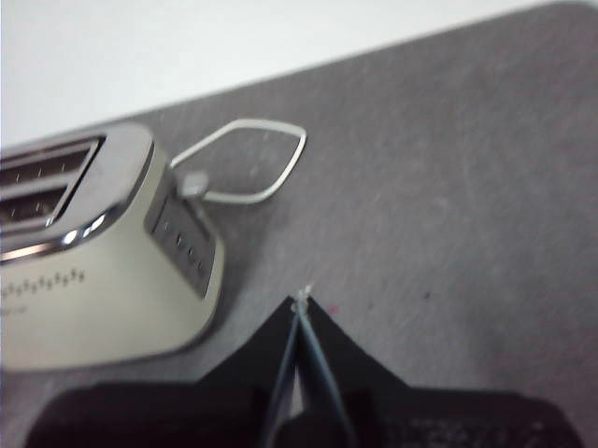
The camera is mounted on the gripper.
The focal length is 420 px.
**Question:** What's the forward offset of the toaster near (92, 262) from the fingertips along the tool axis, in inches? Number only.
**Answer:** 5.9

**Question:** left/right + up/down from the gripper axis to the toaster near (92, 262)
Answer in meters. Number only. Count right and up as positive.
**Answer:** [-0.149, -0.061]

